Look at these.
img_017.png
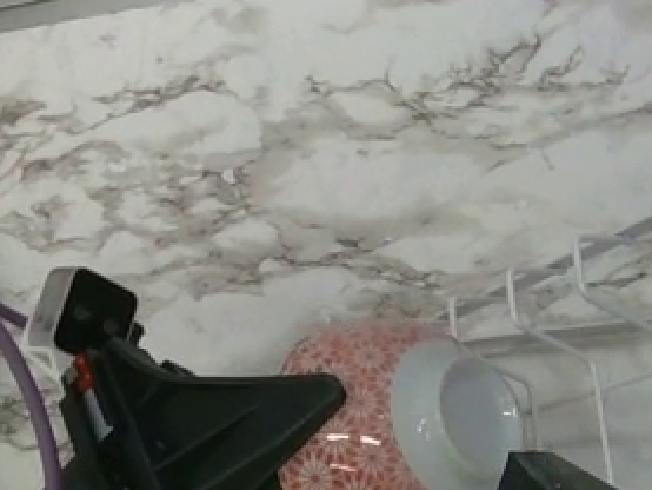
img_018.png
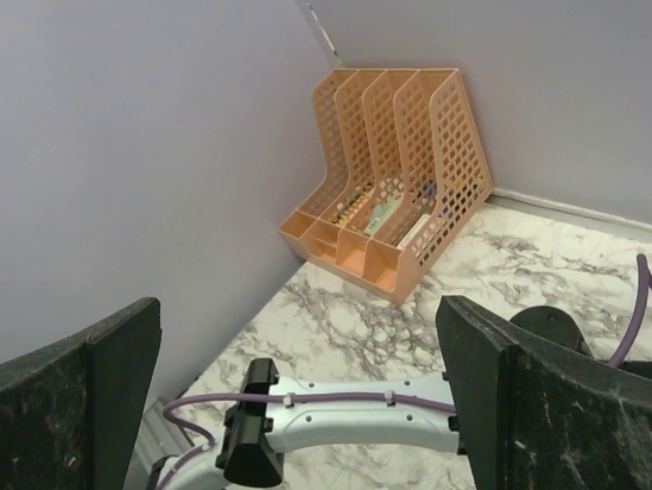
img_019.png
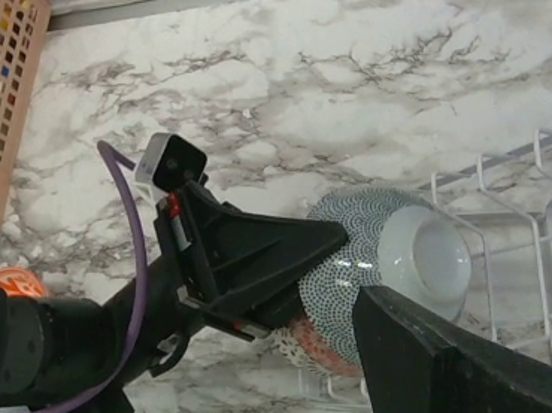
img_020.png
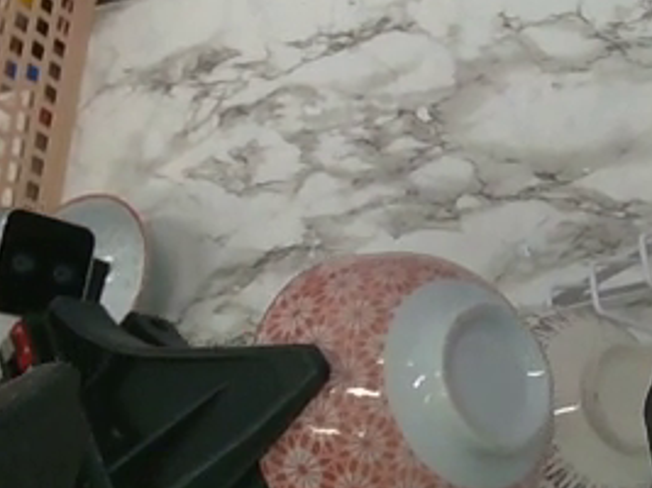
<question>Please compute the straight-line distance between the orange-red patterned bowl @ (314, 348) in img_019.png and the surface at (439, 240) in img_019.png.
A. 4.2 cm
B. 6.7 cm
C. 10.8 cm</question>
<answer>C. 10.8 cm</answer>
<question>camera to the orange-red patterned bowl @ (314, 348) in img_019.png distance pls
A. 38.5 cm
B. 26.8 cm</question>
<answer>A. 38.5 cm</answer>
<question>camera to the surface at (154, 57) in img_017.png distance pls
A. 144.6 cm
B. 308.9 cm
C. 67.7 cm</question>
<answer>C. 67.7 cm</answer>
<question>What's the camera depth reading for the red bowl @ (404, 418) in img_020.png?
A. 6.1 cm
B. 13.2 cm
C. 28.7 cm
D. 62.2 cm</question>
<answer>C. 28.7 cm</answer>
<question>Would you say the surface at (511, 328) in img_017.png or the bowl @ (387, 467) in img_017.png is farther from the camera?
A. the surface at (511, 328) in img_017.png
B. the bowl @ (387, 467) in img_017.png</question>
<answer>A. the surface at (511, 328) in img_017.png</answer>
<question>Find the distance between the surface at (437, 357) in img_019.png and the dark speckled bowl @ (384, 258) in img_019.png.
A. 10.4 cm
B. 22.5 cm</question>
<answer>B. 22.5 cm</answer>
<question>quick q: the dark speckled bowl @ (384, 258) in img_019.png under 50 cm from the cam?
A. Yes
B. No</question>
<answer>A. Yes</answer>
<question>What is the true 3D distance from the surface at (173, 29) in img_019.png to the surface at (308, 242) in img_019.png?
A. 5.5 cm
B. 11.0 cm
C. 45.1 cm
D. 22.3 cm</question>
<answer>C. 45.1 cm</answer>
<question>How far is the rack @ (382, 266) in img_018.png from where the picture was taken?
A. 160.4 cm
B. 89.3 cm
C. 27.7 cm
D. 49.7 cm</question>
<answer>B. 89.3 cm</answer>
